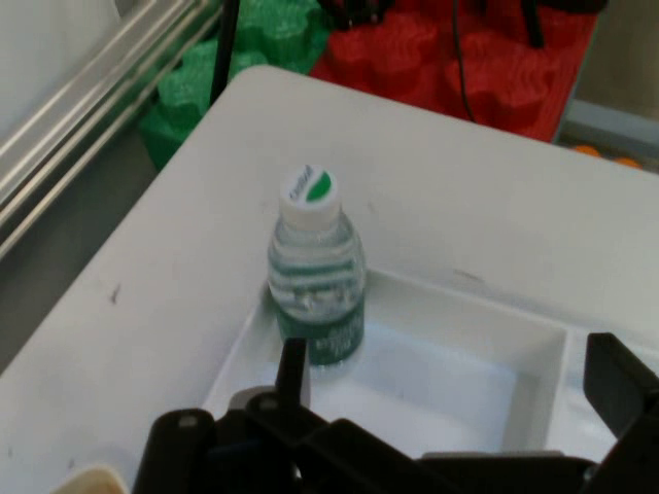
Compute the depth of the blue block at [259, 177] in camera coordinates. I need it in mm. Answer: No blue block visible.
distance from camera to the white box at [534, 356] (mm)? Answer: About 429 mm.
